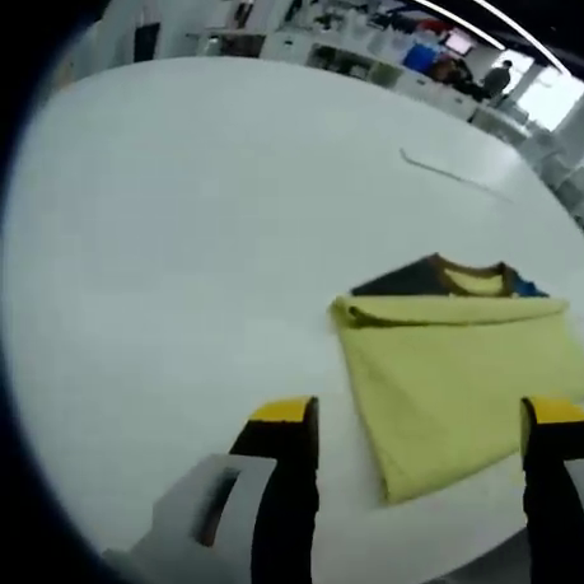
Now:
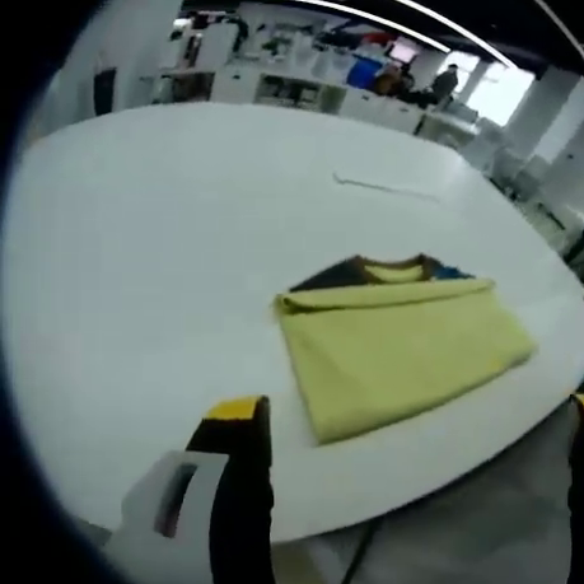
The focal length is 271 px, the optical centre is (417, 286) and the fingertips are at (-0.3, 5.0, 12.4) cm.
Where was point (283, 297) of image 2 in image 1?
[346, 302]
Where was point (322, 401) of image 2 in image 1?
[390, 445]
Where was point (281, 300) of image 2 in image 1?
[344, 307]
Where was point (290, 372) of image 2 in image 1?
[350, 396]
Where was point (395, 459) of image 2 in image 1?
[464, 516]
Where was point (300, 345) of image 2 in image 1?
[367, 374]
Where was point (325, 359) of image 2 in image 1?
[396, 395]
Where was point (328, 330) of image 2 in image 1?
[398, 351]
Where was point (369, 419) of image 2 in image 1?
[441, 469]
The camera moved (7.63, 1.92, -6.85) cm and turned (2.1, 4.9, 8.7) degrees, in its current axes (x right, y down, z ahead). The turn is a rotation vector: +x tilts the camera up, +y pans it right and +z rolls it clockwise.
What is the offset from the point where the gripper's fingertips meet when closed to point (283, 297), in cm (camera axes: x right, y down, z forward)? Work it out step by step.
Same point in image 1: (346, 302)
Lens distortion: too large to triangulate
Depth by eye ≈ 27.7 cm
Right of the camera ≈ -15.1 cm
Down from the camera ≈ 1.2 cm
From the fingertips = (right, down, depth) − fingertips = (-15.1, 1.2, 27.7) − (-0.3, 5.0, 12.4) = (-14.8, -3.8, 15.3) cm
Between the fingers? no
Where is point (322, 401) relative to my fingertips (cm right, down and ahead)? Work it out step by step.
Same point in image 1: (390, 445)
Lens distortion: too large to triangulate
Depth by eye ≈ 22.3 cm
Right of the camera ≈ -8.8 cm
Down from the camera ≈ 10.6 cm
From the fingertips = (right, down, depth) − fingertips = (-8.8, 10.6, 22.3) − (-0.3, 5.0, 12.4) = (-8.5, 5.6, 9.9) cm
Between the fingers? no
